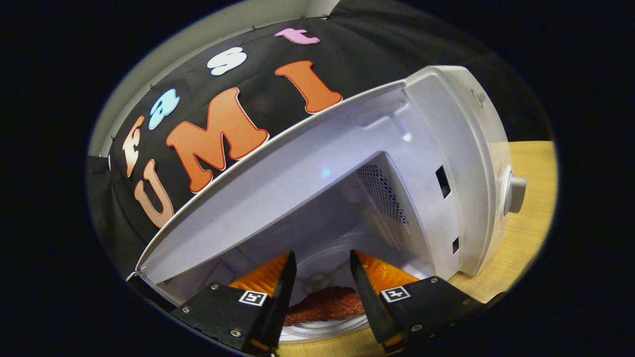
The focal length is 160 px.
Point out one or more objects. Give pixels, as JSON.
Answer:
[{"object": "microwave", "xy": [446, 163]}, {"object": "food", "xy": [325, 303]}]

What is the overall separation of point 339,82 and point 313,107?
0.172 metres

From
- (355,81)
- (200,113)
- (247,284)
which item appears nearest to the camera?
(247,284)

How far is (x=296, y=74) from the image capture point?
0.452 meters

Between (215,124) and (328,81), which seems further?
(328,81)

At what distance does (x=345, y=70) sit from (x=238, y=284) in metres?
0.733

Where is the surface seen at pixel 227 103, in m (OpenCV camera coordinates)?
(-0.316, -0.306, 0.414)

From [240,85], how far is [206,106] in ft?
0.496

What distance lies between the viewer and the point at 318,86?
1.532 ft

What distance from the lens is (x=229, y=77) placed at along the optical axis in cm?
40.6

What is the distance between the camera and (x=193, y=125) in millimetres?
394

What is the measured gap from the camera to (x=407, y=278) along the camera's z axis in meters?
0.075

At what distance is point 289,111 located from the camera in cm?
45.4

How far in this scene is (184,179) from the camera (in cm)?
40.0

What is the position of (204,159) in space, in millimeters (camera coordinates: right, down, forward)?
(-373, -84, 412)

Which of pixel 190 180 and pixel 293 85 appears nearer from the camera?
pixel 190 180

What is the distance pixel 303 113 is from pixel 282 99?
3.69 inches

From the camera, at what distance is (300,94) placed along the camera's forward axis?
1.503 feet
